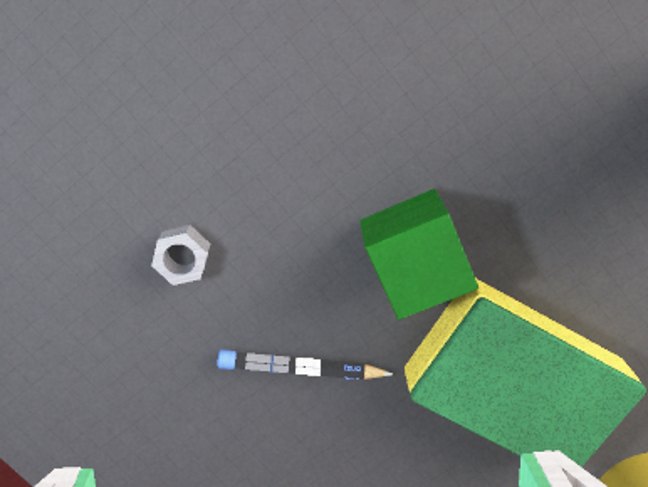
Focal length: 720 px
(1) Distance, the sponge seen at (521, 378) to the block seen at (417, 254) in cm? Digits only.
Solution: 9.2
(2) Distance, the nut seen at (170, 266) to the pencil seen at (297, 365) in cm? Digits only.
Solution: 8.7
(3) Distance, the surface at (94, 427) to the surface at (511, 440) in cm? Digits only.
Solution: 23.3
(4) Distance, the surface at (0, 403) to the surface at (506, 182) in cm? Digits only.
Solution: 30.6
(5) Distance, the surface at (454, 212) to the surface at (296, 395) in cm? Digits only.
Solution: 13.5
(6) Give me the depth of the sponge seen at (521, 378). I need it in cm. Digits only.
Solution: 37.1
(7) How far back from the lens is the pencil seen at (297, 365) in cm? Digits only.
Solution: 39.2
